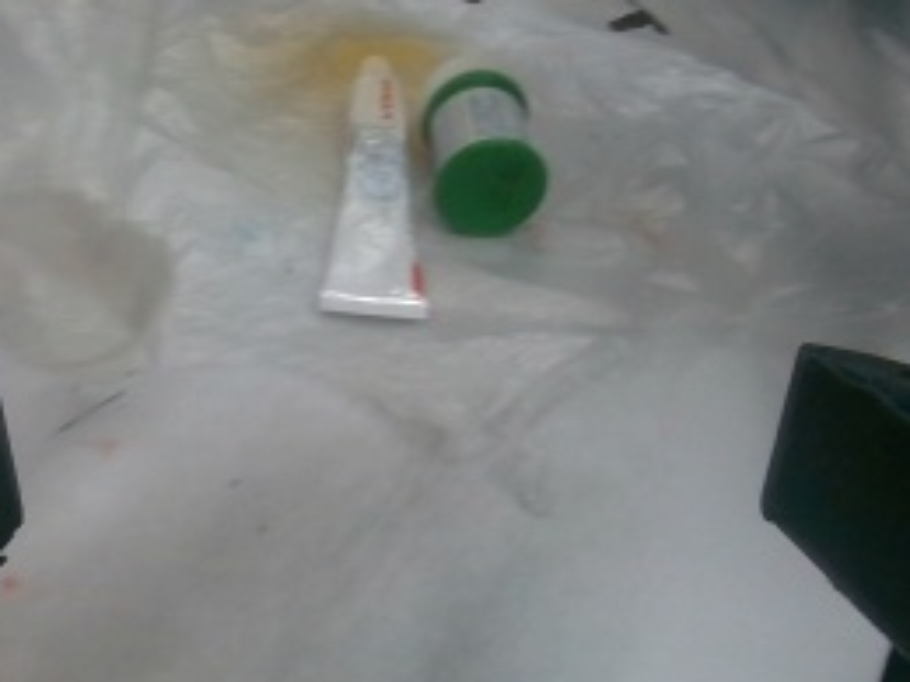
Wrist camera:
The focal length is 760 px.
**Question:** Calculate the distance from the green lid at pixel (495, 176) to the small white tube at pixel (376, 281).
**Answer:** The distance is about 5.5 cm.

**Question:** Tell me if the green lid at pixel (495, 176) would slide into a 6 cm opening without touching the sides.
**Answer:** yes

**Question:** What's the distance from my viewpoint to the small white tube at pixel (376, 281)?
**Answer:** It's about 24.8 cm away.

